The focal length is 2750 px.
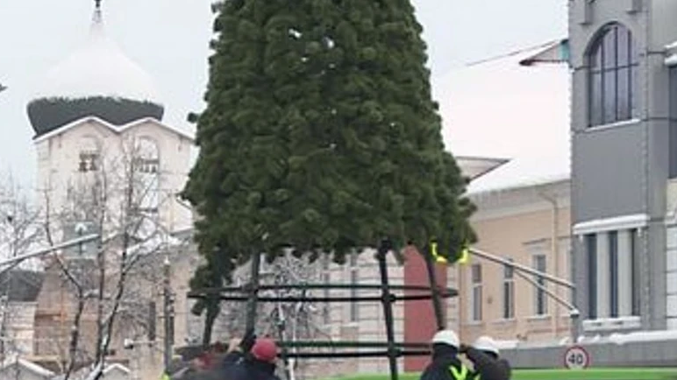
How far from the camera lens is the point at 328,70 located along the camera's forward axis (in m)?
20.6

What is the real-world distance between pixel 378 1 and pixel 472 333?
55.4 metres

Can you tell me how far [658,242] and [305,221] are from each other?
44394 millimetres

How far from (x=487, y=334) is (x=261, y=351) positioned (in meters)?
52.7

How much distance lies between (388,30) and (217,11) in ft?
4.66

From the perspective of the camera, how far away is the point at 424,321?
7662cm

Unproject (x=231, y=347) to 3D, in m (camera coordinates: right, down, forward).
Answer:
(-0.96, 1.41, 24.53)

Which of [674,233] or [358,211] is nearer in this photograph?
[358,211]

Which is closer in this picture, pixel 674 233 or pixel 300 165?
pixel 300 165

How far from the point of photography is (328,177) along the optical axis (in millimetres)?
20375

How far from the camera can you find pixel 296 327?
68.1m

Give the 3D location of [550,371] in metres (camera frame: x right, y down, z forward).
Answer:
(2.00, 1.72, 25.94)

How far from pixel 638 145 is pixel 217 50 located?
43.8 metres

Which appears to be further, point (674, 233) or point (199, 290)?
point (674, 233)

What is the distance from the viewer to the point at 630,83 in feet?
212

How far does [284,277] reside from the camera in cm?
5597

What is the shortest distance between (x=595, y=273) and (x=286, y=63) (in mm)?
46472

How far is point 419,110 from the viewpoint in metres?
20.9

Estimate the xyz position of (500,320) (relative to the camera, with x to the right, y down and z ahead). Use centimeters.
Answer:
(435, 350, 7395)

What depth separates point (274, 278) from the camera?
201ft

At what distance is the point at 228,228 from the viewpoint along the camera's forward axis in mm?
20557
